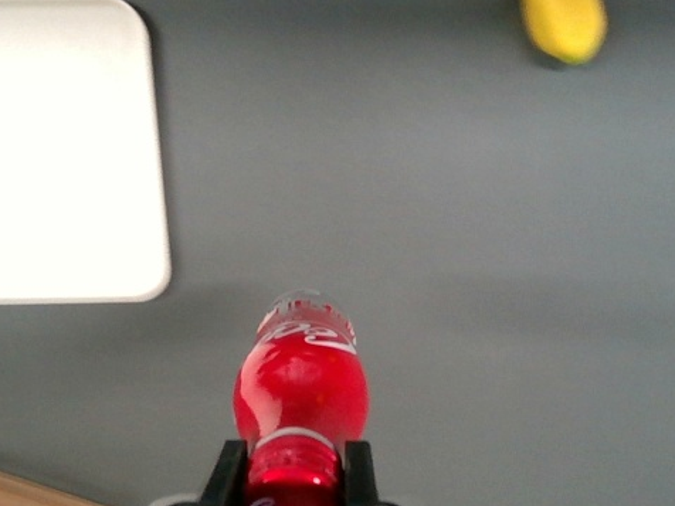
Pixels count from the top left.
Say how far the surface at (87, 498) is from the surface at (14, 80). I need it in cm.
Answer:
42.5 centimetres.
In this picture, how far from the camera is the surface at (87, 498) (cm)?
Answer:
56.4 centimetres.
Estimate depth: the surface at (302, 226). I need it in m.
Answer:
0.517 metres.
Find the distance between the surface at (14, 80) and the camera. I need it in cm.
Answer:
47.0 centimetres.
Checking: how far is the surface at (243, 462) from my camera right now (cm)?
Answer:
13.8 centimetres.
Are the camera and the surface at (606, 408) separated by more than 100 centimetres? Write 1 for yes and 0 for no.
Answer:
0
